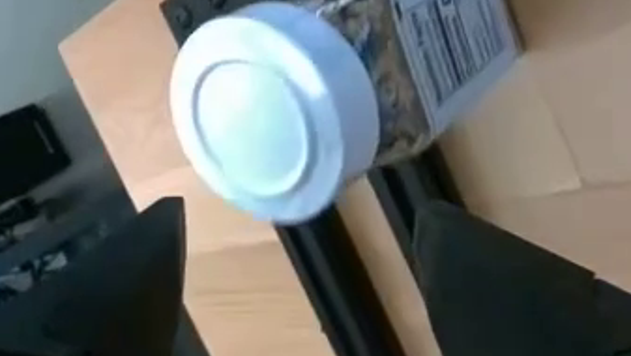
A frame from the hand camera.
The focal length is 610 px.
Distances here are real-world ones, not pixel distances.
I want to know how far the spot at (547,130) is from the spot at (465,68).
about 6.1 centimetres
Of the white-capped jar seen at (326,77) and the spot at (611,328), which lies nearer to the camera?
the spot at (611,328)
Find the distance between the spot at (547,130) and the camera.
about 20.2 centimetres
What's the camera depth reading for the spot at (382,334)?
about 26.2 centimetres
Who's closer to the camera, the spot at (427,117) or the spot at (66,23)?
the spot at (427,117)
